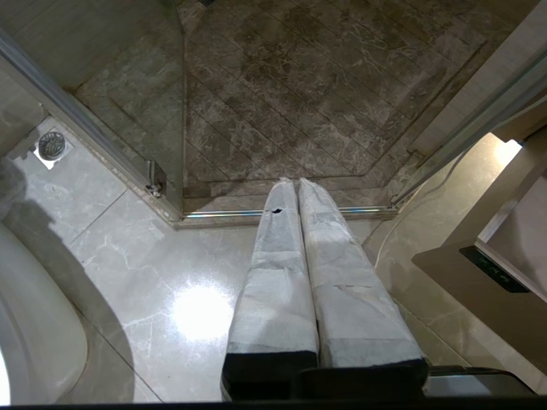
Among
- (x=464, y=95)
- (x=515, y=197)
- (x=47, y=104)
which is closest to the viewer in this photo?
(x=47, y=104)

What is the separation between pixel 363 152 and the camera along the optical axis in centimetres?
105.9

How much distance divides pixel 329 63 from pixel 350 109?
0.547 feet

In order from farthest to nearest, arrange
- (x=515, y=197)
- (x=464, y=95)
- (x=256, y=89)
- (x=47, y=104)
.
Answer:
(x=256, y=89) → (x=464, y=95) → (x=515, y=197) → (x=47, y=104)

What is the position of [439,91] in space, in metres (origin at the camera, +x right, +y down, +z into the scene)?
(0.491, -0.336, 1.112)

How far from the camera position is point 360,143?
1.067 metres

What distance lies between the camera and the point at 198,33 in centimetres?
117.2

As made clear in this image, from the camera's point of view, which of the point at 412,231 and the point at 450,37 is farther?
the point at 450,37

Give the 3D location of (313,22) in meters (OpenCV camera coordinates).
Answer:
(0.127, -0.580, 1.187)

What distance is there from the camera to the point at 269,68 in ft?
3.727

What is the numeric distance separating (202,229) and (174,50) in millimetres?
474

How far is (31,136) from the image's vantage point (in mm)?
1099

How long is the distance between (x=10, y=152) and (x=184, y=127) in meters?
0.528

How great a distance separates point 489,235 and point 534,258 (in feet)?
0.624

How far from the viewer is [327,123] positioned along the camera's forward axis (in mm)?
1083

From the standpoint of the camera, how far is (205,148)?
1059 millimetres

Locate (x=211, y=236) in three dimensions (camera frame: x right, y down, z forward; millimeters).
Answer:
(-169, 86, 1009)

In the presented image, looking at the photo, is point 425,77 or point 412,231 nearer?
point 412,231

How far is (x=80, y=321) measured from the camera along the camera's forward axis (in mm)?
948

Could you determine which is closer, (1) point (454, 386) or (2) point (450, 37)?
(1) point (454, 386)

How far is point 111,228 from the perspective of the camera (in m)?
1.015

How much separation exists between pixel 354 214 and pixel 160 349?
613mm

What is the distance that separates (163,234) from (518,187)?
819 millimetres
